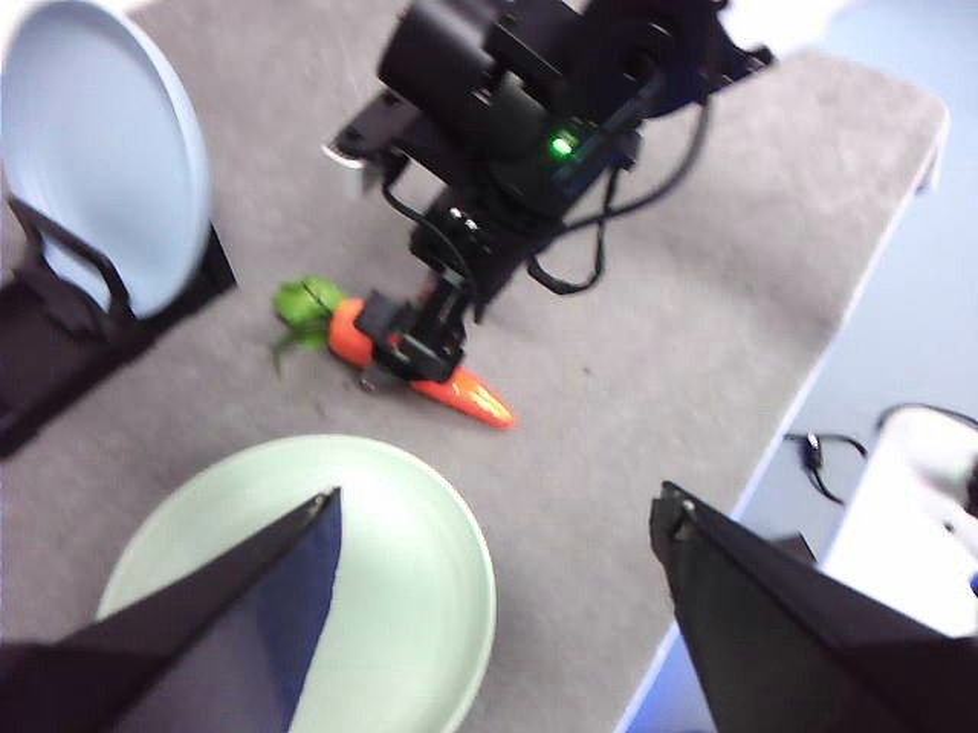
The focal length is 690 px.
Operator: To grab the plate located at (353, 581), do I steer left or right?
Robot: Left!
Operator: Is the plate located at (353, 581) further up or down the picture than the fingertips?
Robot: Down.
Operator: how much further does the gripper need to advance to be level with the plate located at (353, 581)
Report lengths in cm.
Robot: Approximately 20.4 centimeters.
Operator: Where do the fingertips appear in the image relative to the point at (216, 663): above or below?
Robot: Above.
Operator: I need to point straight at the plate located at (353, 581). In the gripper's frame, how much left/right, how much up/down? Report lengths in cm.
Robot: 8.1 centimeters to the left / 17.4 centimeters down.
